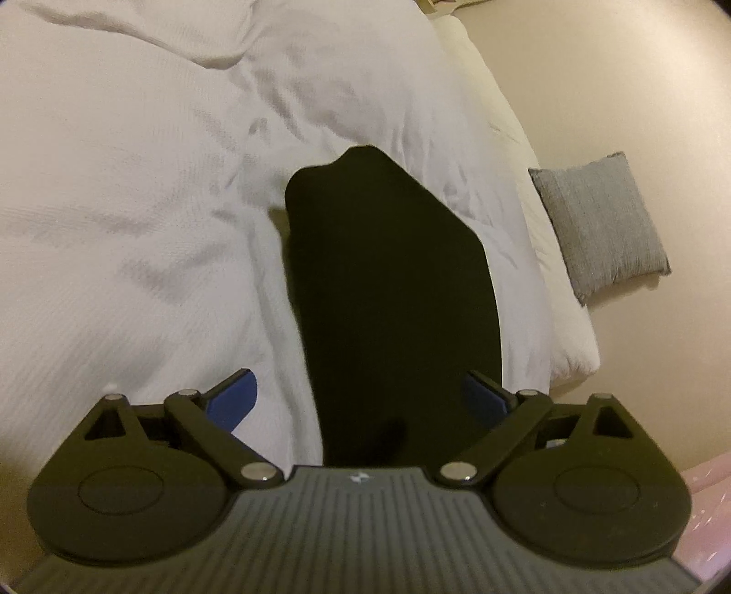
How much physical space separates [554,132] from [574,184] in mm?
283

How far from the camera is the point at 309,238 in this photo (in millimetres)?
206

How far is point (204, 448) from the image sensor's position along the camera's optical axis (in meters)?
0.068

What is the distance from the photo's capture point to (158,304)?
0.122 meters

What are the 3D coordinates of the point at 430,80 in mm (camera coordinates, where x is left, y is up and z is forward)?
(-110, 353, 473)

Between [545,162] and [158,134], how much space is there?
3.781ft

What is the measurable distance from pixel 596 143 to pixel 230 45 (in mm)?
1171

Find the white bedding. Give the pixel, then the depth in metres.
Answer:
(136, 205), 0.125 metres

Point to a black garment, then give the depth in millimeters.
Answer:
[389, 283], 229 millimeters

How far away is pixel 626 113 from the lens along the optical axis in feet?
2.696

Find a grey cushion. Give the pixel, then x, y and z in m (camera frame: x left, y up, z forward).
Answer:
(599, 224), at (-0.664, 0.204, 0.783)

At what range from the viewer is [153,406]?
0.281 ft

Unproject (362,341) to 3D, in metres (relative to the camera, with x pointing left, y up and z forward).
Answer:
(0.000, -0.026, 0.201)

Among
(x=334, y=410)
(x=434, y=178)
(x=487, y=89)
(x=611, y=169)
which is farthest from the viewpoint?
(x=487, y=89)

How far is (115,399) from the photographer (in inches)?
3.18

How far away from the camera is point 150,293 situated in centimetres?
12.0

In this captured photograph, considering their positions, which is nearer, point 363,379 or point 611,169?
point 363,379

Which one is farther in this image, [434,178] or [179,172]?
[434,178]

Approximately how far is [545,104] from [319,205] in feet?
3.973

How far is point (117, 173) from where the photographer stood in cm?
11.8
